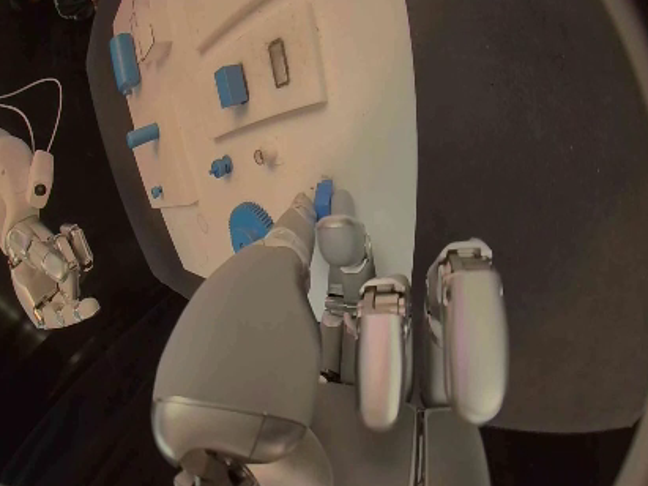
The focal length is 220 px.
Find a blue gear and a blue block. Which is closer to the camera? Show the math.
Blue gear: pixel (248, 223), depth ≈ 19.7 cm
Blue block: pixel (229, 81), depth ≈ 12.3 cm
Comparison: 12.3 < 19.7
Answer: blue block
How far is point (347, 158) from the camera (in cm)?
13.5
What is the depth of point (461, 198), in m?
0.109
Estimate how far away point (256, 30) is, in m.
0.112
